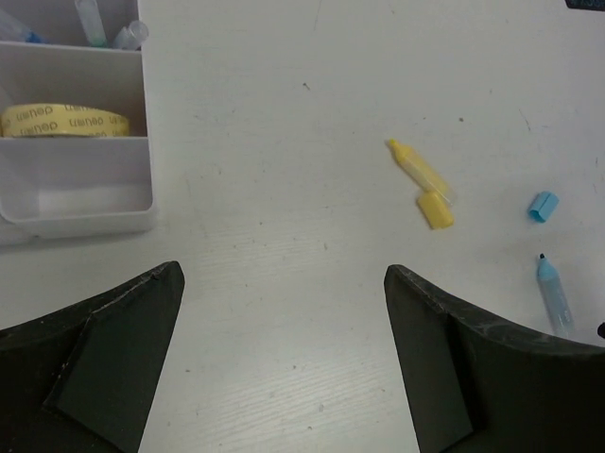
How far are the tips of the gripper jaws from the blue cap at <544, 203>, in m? roughly 0.446 metres
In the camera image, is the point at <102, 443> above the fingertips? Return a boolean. False.
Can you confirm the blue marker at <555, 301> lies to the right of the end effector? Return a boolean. true
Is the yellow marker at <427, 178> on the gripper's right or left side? Should be right.
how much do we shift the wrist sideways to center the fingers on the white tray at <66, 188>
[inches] Looks like 7.4 inches left.
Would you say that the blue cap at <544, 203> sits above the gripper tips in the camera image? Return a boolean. True.
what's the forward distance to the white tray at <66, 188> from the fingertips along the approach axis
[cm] Something like 14.1 centimetres.
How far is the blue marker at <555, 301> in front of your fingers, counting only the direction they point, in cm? The blue marker at <555, 301> is 13.2 centimetres ahead.
